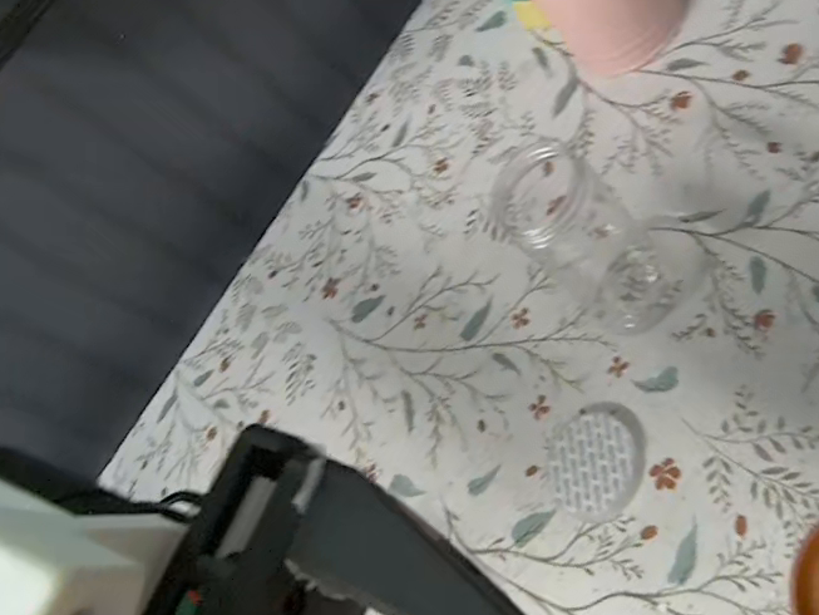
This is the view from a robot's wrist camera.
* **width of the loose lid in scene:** 6 centimetres
